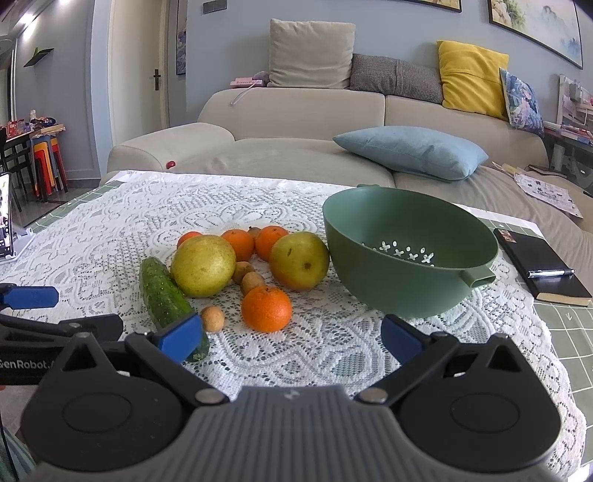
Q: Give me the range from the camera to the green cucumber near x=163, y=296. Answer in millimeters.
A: 227 mm
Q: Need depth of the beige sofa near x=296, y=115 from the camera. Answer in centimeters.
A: 126.1 cm
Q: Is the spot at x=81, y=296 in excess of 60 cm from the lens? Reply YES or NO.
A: NO
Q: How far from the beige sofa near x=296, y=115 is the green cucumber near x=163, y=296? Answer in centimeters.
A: 125.9 cm
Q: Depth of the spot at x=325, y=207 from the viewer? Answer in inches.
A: 12.0 in
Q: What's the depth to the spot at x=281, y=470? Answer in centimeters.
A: 3.5 cm
